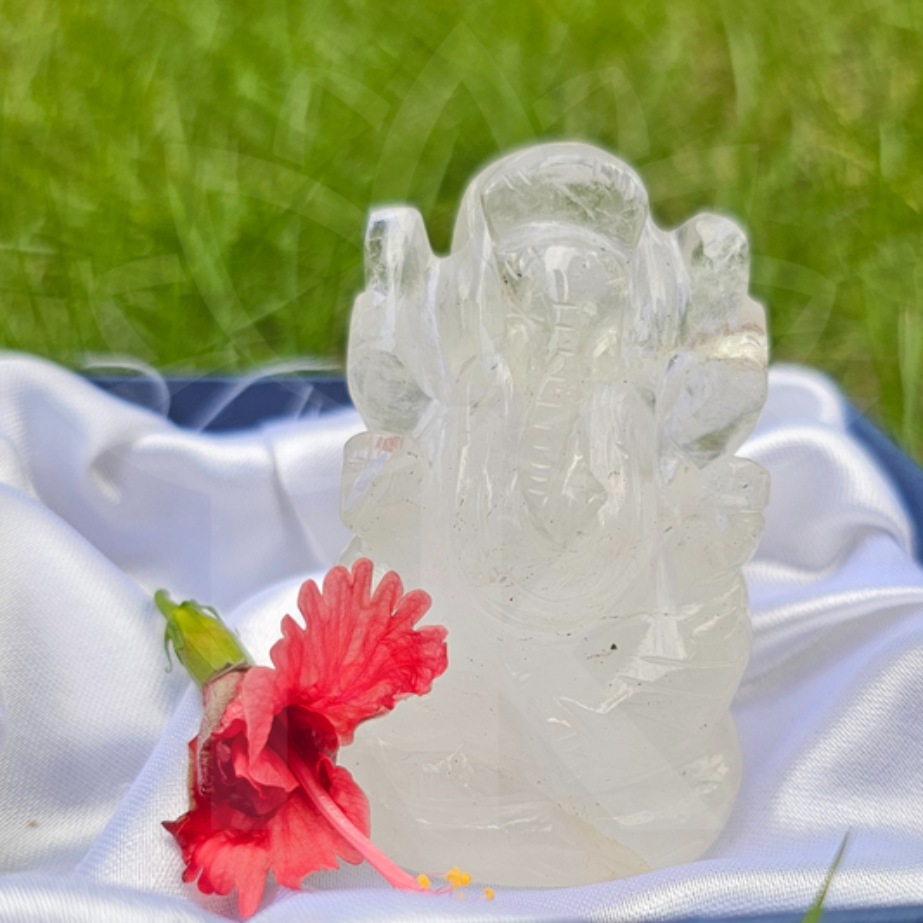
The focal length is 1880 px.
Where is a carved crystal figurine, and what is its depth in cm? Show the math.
Location: (561, 518)
Edges: (556, 144), (561, 882)
Apparent span = √((561 − 556)² + (882 − 144)²) = 738 px
Physical span ≈ 12.3 cm
Distance from the camera = focal length × physical span / apparent span = 1880 × 12.3 / 738 = 31.3 cm
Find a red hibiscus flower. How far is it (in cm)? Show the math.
Location: (296, 733)
Edges: (220, 892), (369, 563)
Apparent span = √((369 − 220)² + (892 − 563)²) = 361 px
Physical span ≈ 5.6 cm
Distance from the camera = focal length × physical span / apparent span = 1880 × 5.6 / 361 = 29.2 cm
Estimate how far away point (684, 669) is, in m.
0.316
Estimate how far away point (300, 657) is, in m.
0.288
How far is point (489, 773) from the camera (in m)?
0.319
